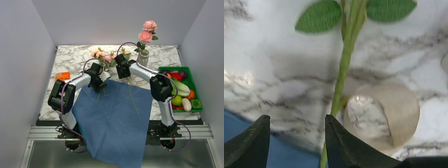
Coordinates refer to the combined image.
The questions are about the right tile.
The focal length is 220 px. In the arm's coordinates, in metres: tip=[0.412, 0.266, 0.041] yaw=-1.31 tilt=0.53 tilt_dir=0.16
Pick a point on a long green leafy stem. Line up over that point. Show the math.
Long green leafy stem: pixel (348, 49)
Going straight down, the gripper lands at: (296, 106)
Error right in the image ≈ 0.037 m
Error up in the image ≈ 0.044 m
Image right, in the arm's axes = (cos(yaw), sin(yaw)) = (cos(-1.31), sin(-1.31)) = (0.258, -0.966)
Image up, in the arm's axes = (-sin(yaw), cos(yaw)) = (0.966, 0.258)
Move = error right × image right + error up × image up = 0.037 × (0.258, -0.966) + 0.044 × (0.966, 0.258) = (0.052, -0.024) m
Goal = tip + move = (0.412, 0.266) + (0.052, -0.024) = (0.464, 0.242) m
Length of the move = √(0.052² + (-0.024)²) = 0.057 m
Lined up before the move (within 0.02 m)? 0.057 ≥ 0.02, so no
